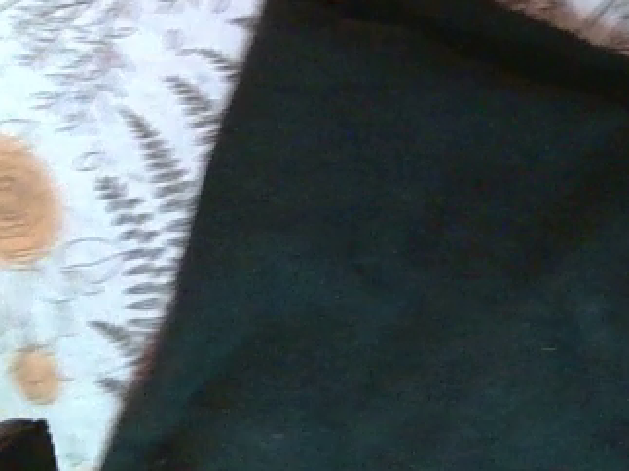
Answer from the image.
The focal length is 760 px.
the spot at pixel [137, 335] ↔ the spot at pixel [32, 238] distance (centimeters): 4.4
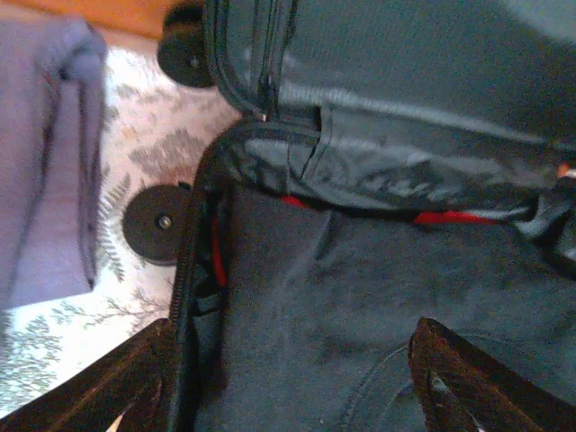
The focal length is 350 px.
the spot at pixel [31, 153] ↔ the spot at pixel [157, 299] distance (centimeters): 13.6
